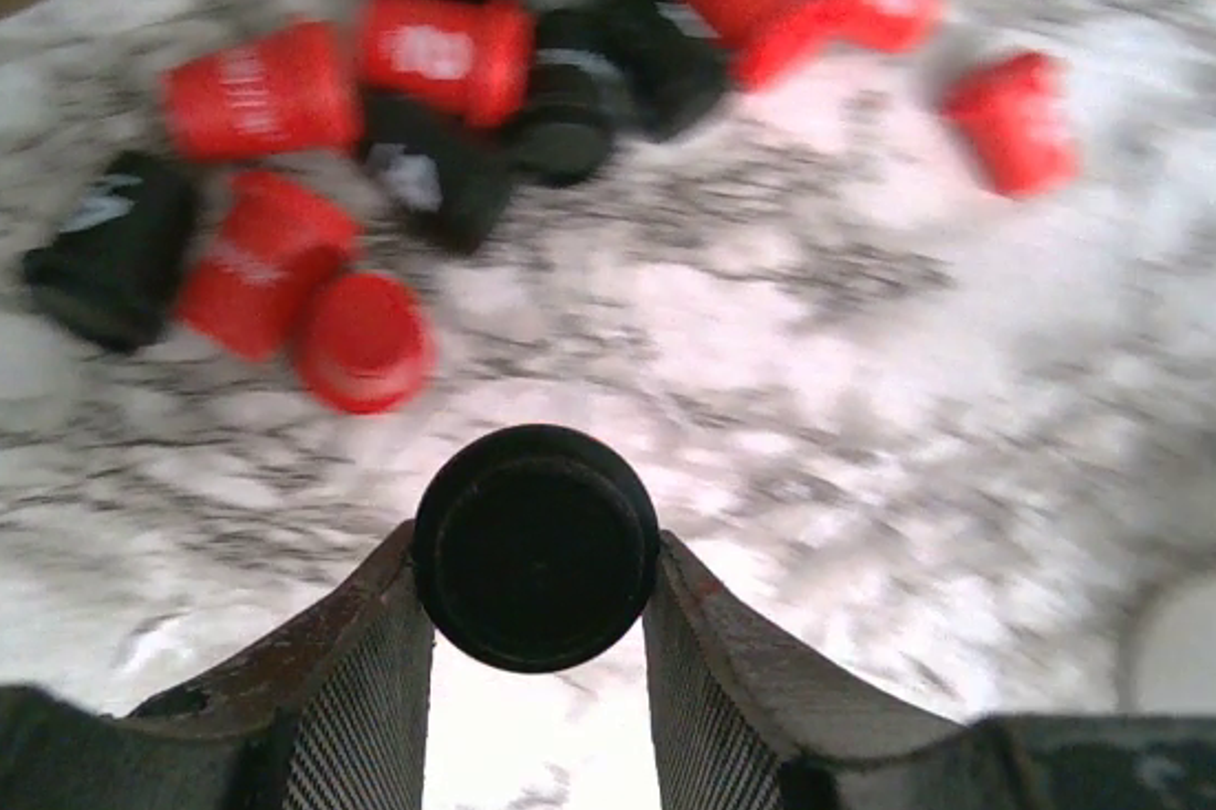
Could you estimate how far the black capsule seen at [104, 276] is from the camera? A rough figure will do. 19 cm.
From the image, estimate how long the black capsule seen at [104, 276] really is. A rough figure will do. 5 cm or so.
